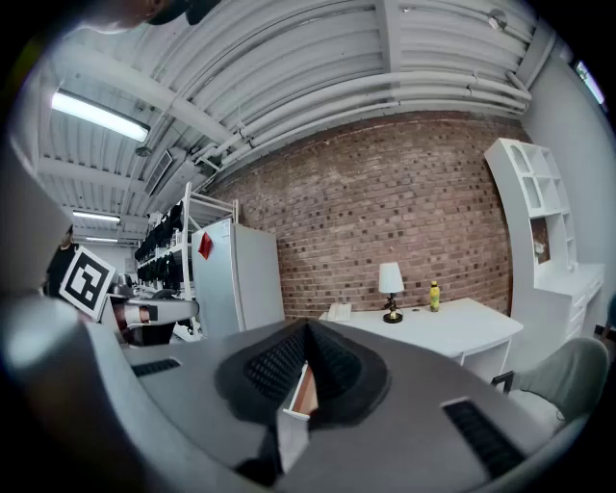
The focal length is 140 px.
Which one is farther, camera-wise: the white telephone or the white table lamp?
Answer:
The white telephone.
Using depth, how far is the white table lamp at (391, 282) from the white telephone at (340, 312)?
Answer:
Around 44.8cm.
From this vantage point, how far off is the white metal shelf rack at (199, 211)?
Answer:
Around 132.8cm.
